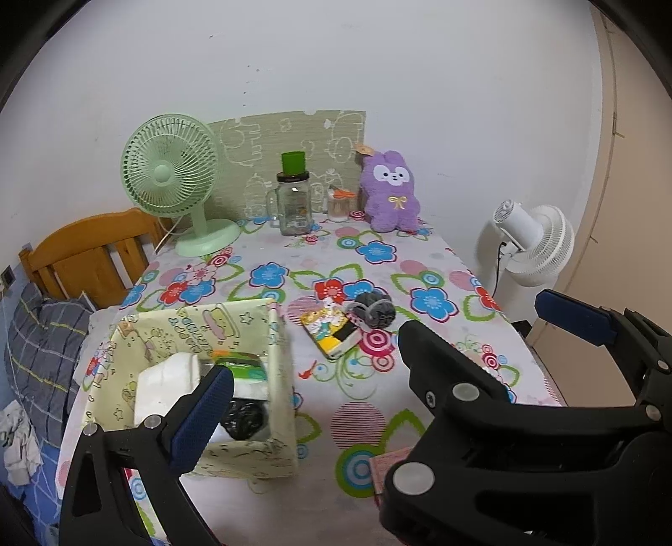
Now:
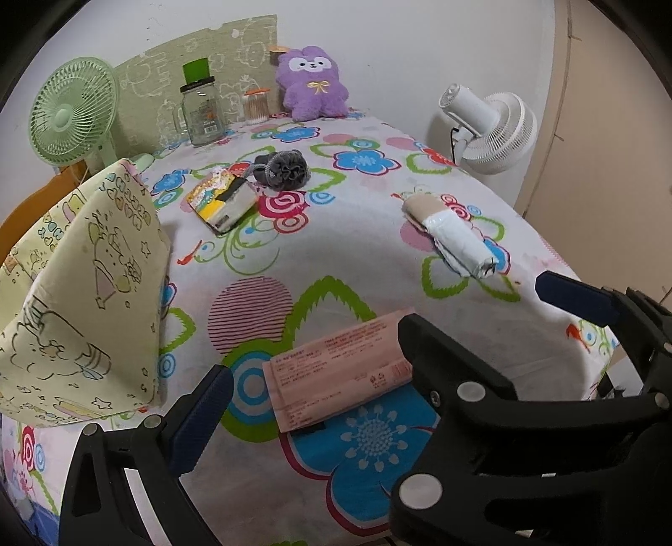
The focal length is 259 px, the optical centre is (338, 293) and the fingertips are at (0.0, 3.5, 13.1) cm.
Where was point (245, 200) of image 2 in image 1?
[354, 340]
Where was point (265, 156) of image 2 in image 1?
[363, 294]
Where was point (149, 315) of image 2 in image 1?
[287, 416]
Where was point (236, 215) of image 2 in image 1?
[346, 350]
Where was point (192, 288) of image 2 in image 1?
[315, 401]
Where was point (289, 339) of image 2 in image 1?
[383, 445]
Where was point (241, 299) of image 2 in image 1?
[352, 416]
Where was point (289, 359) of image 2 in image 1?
[384, 458]
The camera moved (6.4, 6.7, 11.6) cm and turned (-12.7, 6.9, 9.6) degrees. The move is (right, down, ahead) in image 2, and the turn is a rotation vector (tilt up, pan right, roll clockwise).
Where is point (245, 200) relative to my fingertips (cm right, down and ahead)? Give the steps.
Same point in image 1: (354, 340)
Lens distortion: too large to triangulate
Depth: about 20.4 cm
Right of the camera: about -8.1 cm
Down from the camera: about -8.0 cm
From the fingertips = (right, down, depth) - fingertips = (-8.1, -8.0, 20.4) - (0.0, 3.5, 13.1) = (-8.1, -11.5, 7.3) cm
Is that point where the fingertips would close? no
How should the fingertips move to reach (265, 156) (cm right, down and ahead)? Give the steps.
Same point in image 1: (363, 294)
Lens distortion: too large to triangulate
Depth: about 24.1 cm
Right of the camera: about -7.8 cm
Down from the camera: about -14.7 cm
From the fingertips = (right, down, depth) - fingertips = (-7.8, -14.7, 24.1) - (0.0, 3.5, 13.1) = (-7.8, -18.2, 11.0) cm
Is that point where the fingertips would close? no
